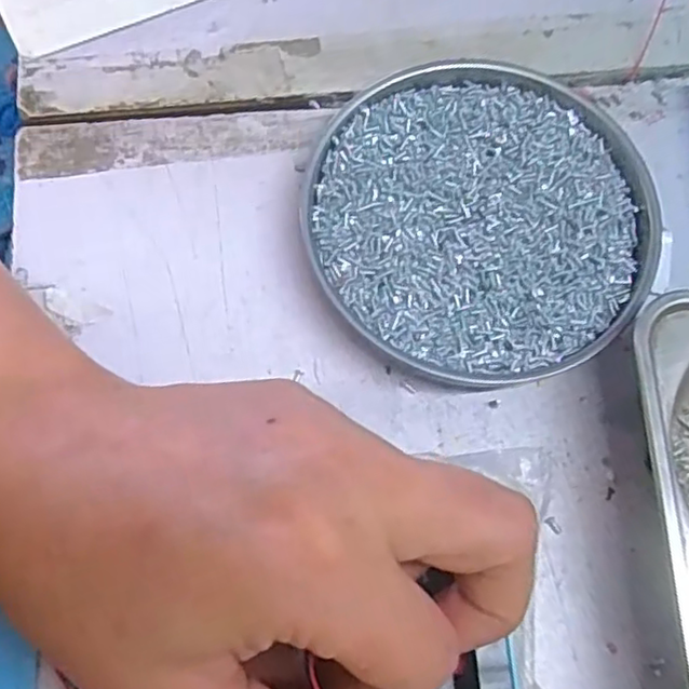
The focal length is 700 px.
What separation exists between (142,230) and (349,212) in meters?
0.087

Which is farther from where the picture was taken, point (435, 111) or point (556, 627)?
point (435, 111)

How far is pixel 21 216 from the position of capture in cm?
29.6

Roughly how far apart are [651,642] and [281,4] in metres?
0.307

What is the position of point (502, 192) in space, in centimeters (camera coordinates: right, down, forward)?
(6.4, -6.2, 28.6)

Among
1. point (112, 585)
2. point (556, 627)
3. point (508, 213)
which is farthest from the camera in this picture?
point (508, 213)

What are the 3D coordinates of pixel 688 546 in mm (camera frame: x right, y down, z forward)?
(111, 66, 228)

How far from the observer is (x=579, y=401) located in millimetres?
275

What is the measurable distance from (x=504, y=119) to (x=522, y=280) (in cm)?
7.1

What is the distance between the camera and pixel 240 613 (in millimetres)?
139

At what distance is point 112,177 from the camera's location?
11.90 inches

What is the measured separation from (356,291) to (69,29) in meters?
0.181

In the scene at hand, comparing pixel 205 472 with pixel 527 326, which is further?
pixel 527 326

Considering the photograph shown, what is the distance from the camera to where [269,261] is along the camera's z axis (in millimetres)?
291

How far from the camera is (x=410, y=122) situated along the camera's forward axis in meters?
0.294

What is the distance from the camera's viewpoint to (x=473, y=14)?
0.327 m

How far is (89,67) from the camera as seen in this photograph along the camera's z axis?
1.024 ft

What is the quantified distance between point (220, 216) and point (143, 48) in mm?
89

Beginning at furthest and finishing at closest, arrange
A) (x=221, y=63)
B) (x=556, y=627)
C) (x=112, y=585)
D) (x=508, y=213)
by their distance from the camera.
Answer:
(x=221, y=63)
(x=508, y=213)
(x=556, y=627)
(x=112, y=585)

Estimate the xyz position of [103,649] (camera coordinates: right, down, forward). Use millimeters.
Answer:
(-50, 63, 145)

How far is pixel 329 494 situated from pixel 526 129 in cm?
20.3

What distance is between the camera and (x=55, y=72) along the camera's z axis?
0.311 meters

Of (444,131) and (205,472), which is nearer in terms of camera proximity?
(205,472)
